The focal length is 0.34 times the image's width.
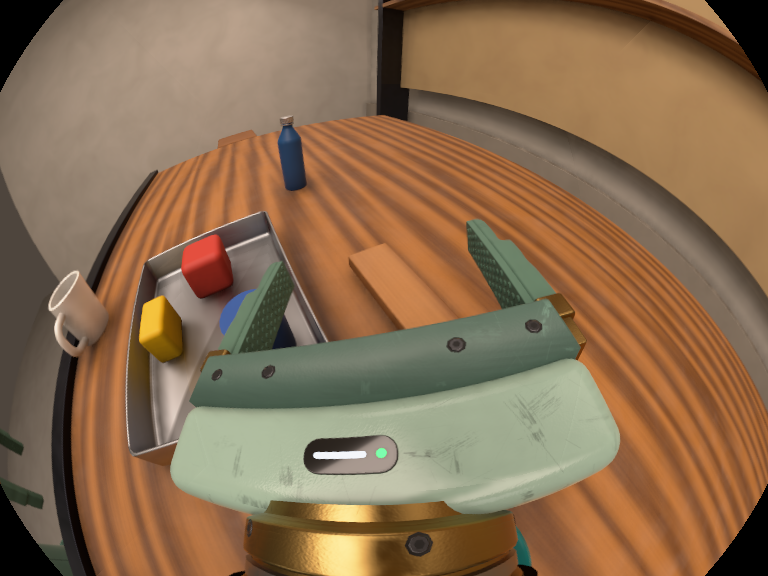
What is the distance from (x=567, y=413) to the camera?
37 mm

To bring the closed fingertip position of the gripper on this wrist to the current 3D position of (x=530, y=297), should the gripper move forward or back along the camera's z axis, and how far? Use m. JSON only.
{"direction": "back", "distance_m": 0.069}

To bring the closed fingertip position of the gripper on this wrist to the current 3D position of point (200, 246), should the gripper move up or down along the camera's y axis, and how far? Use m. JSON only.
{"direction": "up", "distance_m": 0.023}

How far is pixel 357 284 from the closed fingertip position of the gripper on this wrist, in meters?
0.11

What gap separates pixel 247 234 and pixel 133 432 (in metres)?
0.26

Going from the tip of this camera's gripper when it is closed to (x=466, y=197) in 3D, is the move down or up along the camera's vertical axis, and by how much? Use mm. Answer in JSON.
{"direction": "up", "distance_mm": 132}

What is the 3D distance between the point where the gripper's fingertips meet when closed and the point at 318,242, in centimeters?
17.5

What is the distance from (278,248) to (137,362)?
18.9cm

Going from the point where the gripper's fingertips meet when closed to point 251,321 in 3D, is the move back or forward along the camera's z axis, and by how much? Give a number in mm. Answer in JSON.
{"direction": "back", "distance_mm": 44}

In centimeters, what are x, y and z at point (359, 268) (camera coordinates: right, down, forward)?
(-2.3, -1.8, 24.4)

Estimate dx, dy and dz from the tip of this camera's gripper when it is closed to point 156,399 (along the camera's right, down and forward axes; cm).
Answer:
(-19.5, 11.9, 0.1)

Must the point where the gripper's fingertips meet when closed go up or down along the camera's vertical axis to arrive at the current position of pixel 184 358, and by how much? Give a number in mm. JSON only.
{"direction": "down", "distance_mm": 85}

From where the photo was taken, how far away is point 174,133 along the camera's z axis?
53.30 inches

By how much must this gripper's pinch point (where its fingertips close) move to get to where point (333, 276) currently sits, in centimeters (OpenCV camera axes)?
(-4.7, 0.8, 11.5)

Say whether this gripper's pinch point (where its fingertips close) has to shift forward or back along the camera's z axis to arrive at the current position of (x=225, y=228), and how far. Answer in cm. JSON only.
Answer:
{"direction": "forward", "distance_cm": 12.2}

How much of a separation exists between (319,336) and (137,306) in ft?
0.69

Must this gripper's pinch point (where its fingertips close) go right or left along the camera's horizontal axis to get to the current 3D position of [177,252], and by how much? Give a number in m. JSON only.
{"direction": "left", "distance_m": 0.251}

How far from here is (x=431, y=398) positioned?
0.05 meters

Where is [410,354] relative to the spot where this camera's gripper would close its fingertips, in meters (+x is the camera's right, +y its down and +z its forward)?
(0.012, 0.036, -0.091)

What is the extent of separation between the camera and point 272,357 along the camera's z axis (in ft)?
0.23
